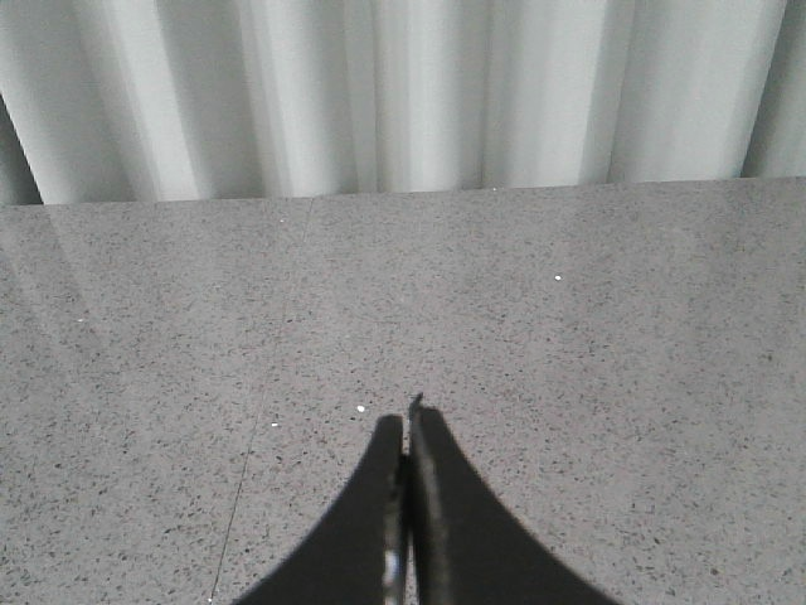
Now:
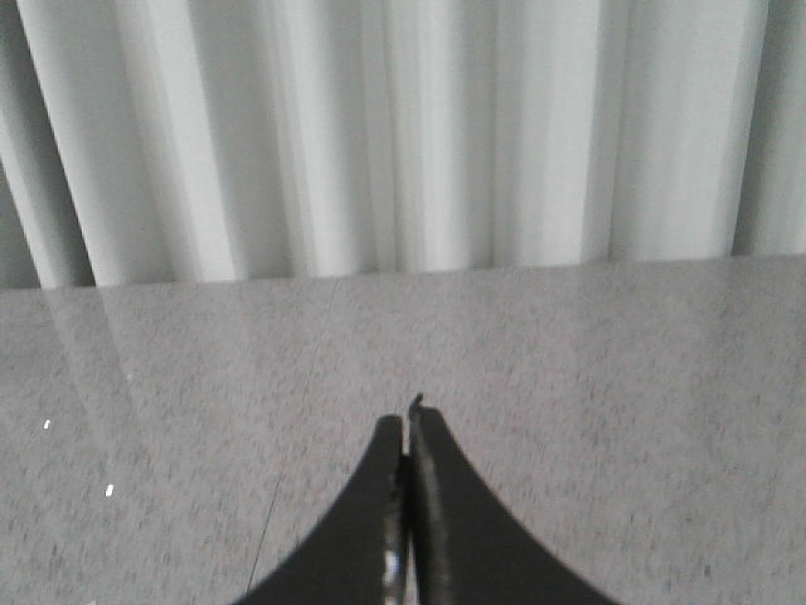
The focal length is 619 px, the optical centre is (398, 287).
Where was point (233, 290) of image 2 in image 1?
[196, 212]
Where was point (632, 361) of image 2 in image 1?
[635, 307]
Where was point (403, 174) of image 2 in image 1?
[386, 80]
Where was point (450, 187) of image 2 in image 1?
[439, 96]
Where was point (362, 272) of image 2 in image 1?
[339, 192]
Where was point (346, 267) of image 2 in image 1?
[323, 186]
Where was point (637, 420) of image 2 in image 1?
[640, 381]
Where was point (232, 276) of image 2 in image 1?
[194, 194]
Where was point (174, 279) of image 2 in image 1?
[129, 197]
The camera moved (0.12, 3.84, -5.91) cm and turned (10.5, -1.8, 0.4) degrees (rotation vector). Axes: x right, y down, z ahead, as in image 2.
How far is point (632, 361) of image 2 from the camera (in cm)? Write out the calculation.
Same point in image 1: (635, 307)
Lens distortion: small
Corrected for the turn = (635, 307) rotated by (-10.5, 1.8, -0.4) degrees = (664, 422)
Disparity in y = 422 - 361 = 61 px
Pixels from centre = 422 - 287 = 135 px
Depth = (focal length · move down - pixels from centre · move ahead) / disparity = (619 · 3.84 - 135 · (-5.91)) / 61 = (2376.96 - (-797.85)) / 61 = 3174.81 / 61 = 52.0 cm
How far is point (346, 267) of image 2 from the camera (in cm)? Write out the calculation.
Same point in image 1: (323, 186)
Lens distortion: small
Corrected for the turn = (323, 186) rotated by (-10.5, 1.8, -0.4) degrees = (343, 301)
Disparity in y = 301 - 267 = 34 px
Pixels from centre = 301 - 287 = 14 px
Depth = (focal length · move down - pixels from centre · move ahead) / disparity = (619 · 3.84 - 14 · (-5.91)) / 34 = (2376.96 - (-82.74)) / 34 = 2459.7 / 34 = 72.3 cm
